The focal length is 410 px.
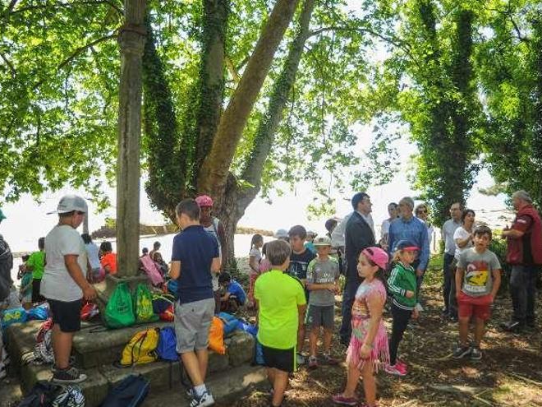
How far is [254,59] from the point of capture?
748 cm

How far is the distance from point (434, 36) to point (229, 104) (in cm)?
1076

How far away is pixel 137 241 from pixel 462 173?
14.0m

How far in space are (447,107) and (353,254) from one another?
12151 millimetres

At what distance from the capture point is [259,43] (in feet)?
24.6

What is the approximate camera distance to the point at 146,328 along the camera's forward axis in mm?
4910

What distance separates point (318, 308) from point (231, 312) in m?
2.76

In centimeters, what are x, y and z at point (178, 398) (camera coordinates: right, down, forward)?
(-94, 198, 424)

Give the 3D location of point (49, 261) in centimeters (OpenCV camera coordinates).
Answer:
(-213, 56, 409)

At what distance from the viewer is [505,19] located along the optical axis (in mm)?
16234

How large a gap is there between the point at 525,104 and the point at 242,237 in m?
21.7

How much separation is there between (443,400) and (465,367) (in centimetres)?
104

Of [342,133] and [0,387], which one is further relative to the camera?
[342,133]

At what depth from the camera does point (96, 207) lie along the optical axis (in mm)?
13545

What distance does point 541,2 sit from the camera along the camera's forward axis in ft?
43.1

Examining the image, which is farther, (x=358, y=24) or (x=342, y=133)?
(x=342, y=133)

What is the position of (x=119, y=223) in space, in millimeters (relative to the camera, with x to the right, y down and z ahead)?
(-1836, 239, 5099)

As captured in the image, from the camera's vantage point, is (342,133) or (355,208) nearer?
(355,208)

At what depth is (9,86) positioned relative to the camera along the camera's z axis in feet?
27.9

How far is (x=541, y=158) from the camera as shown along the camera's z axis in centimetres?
1180

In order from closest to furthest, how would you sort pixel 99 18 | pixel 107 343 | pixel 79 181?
1. pixel 107 343
2. pixel 99 18
3. pixel 79 181

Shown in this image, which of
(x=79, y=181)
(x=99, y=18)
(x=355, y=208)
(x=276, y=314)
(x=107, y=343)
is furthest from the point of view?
(x=79, y=181)

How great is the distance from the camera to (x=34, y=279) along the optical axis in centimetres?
799
